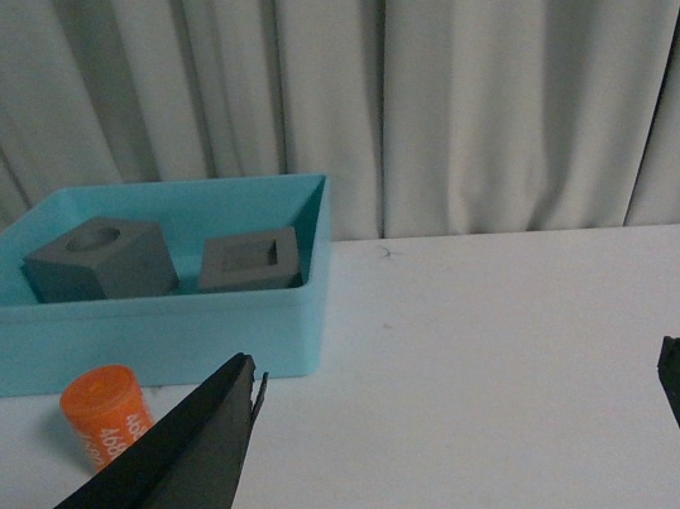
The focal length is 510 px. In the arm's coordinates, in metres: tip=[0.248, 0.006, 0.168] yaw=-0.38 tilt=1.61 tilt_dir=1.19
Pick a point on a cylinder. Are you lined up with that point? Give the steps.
Cylinder: at (106, 413)
Going straight down, the gripper lands: below the image
Gap right in the image ~ -0.203 m
Gap up in the image ~ 0.158 m
Image right, in the arm's axes = (cos(yaw), sin(yaw)) = (cos(-0.38), sin(-0.38)) = (0.929, -0.371)
Image up, in the arm's axes = (-sin(yaw), cos(yaw)) = (0.371, 0.929)
Move = gap right * image right + gap up * image up = -0.203 * (0.929, -0.371) + 0.158 * (0.371, 0.929) = (-0.130, 0.222) m
New position = tip + move = (0.248, 0.006) + (-0.130, 0.222) = (0.118, 0.228) m
Length of the move = sqrt((-0.130)**2 + 0.222**2) = 0.257 m
Lined up (within 0.02 m)? 0.257 >= 0.02, so no
